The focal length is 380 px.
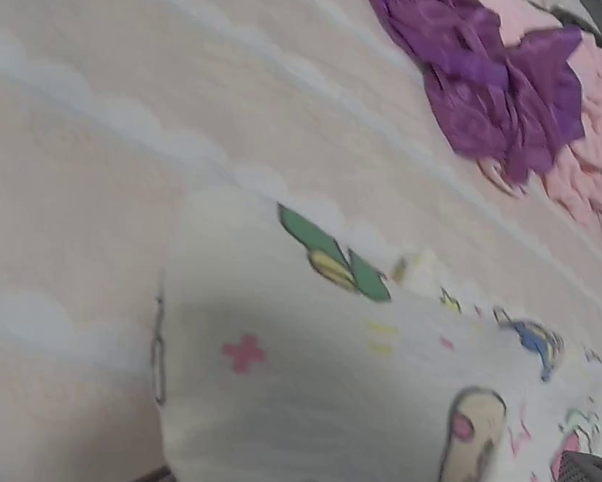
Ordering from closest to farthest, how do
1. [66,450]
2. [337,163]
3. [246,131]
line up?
1. [66,450]
2. [246,131]
3. [337,163]

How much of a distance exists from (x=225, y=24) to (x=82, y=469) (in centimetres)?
19.1

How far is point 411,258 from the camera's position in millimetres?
192

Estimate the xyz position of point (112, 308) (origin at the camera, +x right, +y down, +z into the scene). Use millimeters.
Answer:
(-60, 20, 115)

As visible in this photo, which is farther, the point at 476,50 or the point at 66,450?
the point at 476,50

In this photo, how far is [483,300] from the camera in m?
0.218

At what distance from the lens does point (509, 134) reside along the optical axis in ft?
0.855

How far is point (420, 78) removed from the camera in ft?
0.873

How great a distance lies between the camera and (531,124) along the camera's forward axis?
0.256 m

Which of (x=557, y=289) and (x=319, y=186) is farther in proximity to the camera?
(x=557, y=289)

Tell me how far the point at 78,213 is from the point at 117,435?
0.228 ft

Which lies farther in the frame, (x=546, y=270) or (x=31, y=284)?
(x=546, y=270)

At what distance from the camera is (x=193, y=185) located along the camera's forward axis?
0.144 metres

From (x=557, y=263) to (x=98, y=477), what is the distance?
0.372 metres

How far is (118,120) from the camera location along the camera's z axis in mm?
135

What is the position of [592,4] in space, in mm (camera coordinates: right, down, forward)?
(987, -896, 987)

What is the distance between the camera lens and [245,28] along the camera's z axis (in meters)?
0.184

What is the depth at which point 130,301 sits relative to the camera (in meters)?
0.118

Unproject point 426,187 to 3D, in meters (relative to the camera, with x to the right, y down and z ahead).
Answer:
(0.075, -0.034, 0.222)

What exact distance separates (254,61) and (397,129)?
3.76 inches

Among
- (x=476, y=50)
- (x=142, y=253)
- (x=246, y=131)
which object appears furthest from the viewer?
(x=476, y=50)

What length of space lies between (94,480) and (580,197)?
1.596 feet

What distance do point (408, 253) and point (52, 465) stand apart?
174 mm
